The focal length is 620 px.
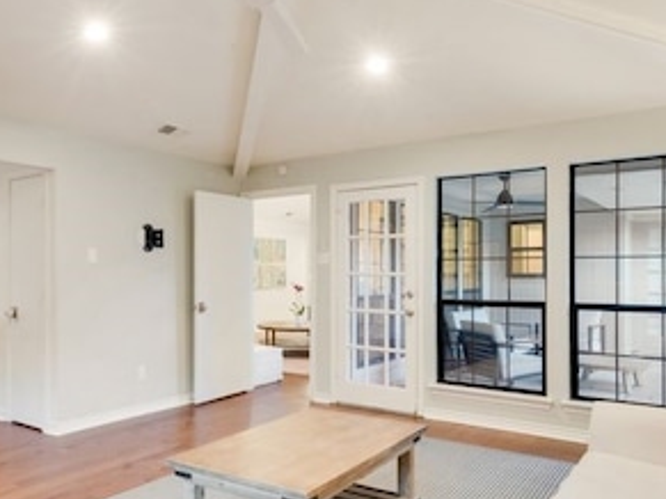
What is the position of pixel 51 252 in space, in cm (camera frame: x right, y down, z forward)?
(-216, 3, 455)

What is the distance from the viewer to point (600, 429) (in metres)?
2.85

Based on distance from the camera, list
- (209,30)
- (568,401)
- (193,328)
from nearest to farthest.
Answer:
(209,30), (568,401), (193,328)

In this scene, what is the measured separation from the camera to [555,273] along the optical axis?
4617mm

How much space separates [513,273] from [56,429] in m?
3.70

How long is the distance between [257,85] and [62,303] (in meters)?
2.19

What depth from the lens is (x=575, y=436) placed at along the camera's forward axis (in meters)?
4.51

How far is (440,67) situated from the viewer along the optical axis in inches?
160

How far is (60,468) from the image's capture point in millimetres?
3700

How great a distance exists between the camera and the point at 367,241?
18.1 feet

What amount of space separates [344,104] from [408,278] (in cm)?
154

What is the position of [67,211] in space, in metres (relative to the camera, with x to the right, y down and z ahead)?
(-2.07, -0.29, 4.62)

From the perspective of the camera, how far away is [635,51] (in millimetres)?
3399

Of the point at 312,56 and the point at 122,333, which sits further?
the point at 122,333

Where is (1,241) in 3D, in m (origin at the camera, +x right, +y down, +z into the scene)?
(-2.78, -0.07, 4.94)

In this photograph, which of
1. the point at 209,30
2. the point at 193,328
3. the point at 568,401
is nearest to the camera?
the point at 209,30

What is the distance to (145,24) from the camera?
3.53 meters

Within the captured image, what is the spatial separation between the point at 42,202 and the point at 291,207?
17.2ft

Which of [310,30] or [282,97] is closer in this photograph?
[310,30]

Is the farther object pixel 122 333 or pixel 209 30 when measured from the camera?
pixel 122 333

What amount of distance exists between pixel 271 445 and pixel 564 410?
2663 millimetres

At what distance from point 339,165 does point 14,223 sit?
2.80 meters

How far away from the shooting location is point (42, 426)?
454cm
